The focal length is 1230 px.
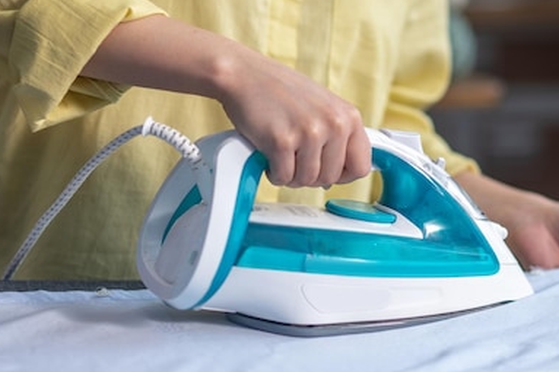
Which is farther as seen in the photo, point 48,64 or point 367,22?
point 367,22

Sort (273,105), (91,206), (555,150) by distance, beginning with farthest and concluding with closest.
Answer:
(555,150) → (91,206) → (273,105)

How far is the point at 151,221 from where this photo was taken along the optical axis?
95cm

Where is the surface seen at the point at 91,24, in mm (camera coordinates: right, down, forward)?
(-132, -113, 867)

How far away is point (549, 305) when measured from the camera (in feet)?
3.27

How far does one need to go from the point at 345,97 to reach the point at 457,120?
8.21 feet

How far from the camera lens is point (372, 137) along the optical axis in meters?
0.92

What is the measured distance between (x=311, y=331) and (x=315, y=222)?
0.09 metres

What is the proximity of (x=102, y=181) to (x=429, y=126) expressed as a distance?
414 mm

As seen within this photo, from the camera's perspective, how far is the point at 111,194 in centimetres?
106

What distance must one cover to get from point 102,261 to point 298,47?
258 mm

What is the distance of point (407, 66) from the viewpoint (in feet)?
4.34

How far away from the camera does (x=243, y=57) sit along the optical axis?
0.86 meters

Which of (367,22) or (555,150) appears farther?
(555,150)

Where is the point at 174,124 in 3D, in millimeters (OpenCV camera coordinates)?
(-91, -53, 1065)

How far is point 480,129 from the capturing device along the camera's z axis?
12.5 feet

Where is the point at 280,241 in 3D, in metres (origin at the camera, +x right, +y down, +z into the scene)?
(0.00, 0.04, 0.92)

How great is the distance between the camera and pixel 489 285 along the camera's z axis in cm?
99

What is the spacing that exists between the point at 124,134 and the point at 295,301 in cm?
18

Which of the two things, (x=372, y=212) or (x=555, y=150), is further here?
(x=555, y=150)

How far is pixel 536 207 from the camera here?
1.18m

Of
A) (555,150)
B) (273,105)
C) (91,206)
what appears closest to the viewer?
(273,105)

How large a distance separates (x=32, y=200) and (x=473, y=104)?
6.62ft
